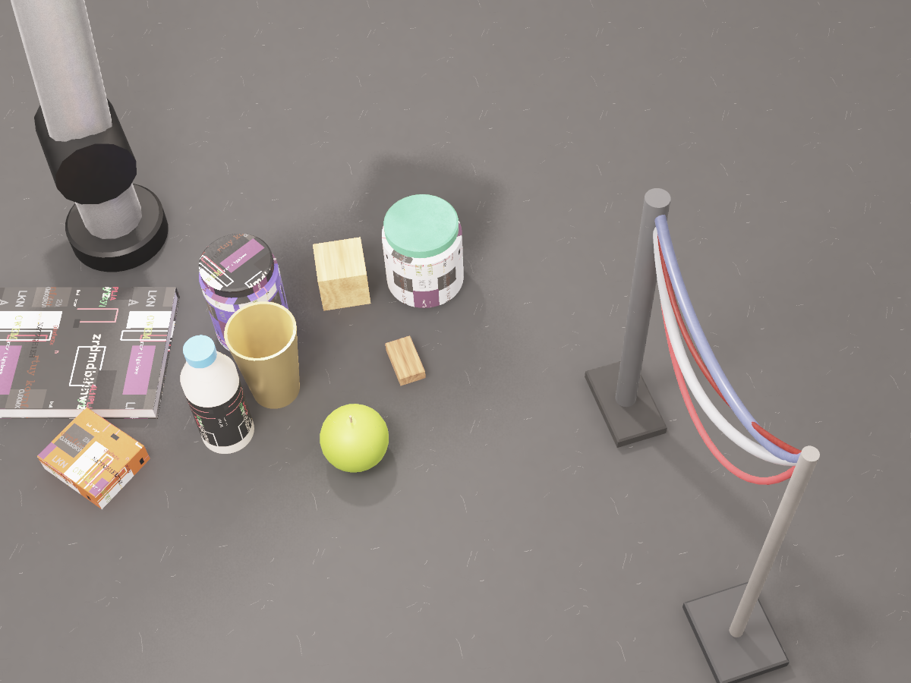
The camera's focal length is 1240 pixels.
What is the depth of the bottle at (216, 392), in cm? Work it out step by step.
Physical size ≈ 5.4 cm
Endpoints: (188, 402), (241, 385)
Size in pixels = sqrt((241 - 188)^2 + (402 - 385)^2) = 56 px
Depth = focal length * physical size / size in pixels = 1240 * 5.4 / 56 = 119.6 cm
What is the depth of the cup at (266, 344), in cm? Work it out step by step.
Physical size ≈ 11.6 cm
Endpoints: (247, 305), (294, 399)
Size in pixels = sqrt((294 - 247)^2 + (399 - 305)^2) = 105 px
Depth = focal length * physical size / size in pixels = 1240 * 11.6 / 105 = 137.0 cm
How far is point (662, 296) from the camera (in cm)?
108.8
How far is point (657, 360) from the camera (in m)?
1.347
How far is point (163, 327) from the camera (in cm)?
136.6
